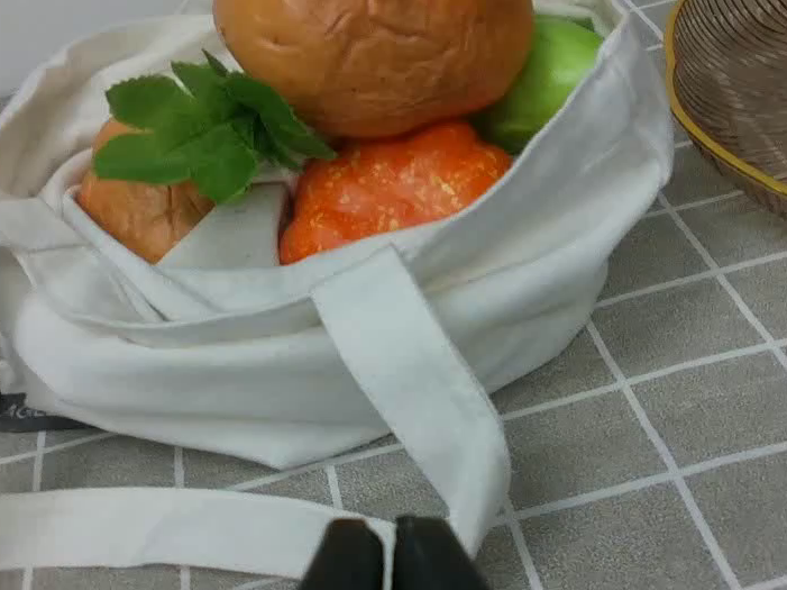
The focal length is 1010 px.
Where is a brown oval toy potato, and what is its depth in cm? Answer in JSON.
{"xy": [373, 12], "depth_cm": 27.3}
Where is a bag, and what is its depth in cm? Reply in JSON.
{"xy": [222, 353], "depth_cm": 26.4}
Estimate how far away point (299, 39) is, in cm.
27.3
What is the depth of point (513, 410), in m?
0.321
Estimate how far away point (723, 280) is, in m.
0.353
